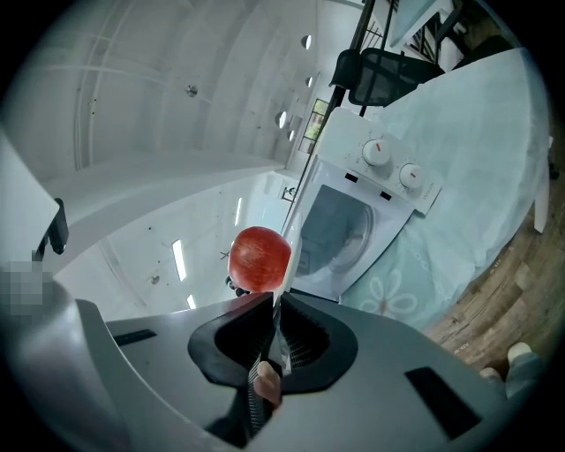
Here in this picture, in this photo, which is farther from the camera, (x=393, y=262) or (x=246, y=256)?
(x=393, y=262)

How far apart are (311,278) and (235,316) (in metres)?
0.398

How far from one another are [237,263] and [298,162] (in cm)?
613.8

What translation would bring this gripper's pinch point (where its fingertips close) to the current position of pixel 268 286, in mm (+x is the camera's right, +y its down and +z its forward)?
(-7, 15, 40)

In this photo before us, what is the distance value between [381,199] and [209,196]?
14.013 feet

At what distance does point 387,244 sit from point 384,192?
0.419ft

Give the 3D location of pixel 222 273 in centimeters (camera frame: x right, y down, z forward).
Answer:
(-254.3, 196.9, 532.9)

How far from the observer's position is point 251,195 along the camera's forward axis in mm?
5484

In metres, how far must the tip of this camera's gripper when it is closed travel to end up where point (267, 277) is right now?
0.038

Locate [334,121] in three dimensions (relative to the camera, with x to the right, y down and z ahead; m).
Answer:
(0.075, -0.151, 0.153)

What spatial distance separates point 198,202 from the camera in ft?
10.874

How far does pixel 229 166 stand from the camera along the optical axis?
2.309 meters

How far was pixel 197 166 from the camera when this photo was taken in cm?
168.4

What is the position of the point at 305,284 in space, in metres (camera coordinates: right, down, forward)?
(0.075, 0.172, 0.380)

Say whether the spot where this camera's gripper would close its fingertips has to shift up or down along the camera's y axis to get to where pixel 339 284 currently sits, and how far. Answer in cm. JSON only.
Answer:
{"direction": "down", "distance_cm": 11.4}

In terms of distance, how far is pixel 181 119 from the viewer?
5.959ft

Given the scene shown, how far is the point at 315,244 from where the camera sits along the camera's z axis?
1.904 ft

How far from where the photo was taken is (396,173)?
0.540 feet

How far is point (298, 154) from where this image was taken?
211.18 inches

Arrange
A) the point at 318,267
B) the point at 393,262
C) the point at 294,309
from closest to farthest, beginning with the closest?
the point at 294,309
the point at 393,262
the point at 318,267

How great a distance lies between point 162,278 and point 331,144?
4.314 m

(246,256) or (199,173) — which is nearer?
(246,256)

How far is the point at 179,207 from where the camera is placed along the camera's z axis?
2763 millimetres

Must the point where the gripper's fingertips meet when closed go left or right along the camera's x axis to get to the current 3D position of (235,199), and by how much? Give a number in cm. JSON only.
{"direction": "left", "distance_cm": 177.8}

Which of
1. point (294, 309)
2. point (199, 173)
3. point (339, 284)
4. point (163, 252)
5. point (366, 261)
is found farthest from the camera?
point (163, 252)

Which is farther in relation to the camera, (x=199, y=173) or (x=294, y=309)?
(x=199, y=173)

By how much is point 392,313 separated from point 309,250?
0.394 metres
